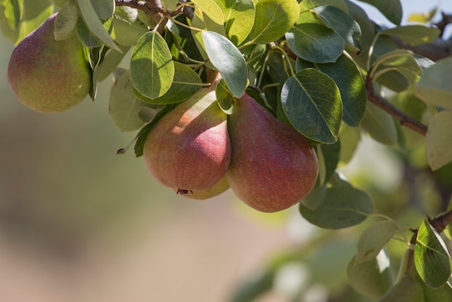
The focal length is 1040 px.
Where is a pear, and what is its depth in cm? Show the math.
Pixel: (268, 158)
Endpoints: (239, 99), (290, 205)
Size in the image = √((290 - 239)² + (205 - 99)²) = 118 px
Actual size ≈ 8.5 cm
Distance from the camera = focal length × actual size / size in the image = 1040 × 8.5 / 118 = 74.9 cm
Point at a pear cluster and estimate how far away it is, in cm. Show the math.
Pixel: (230, 153)
Endpoints: (147, 135), (317, 173)
Size in the image = √((317 - 147)² + (173 - 135)²) = 174 px
Actual size ≈ 12.6 cm
Distance from the camera = focal length × actual size / size in the image = 1040 × 12.6 / 174 = 75.3 cm
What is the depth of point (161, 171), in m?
0.744
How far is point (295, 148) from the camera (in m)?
0.759
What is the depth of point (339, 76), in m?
0.779
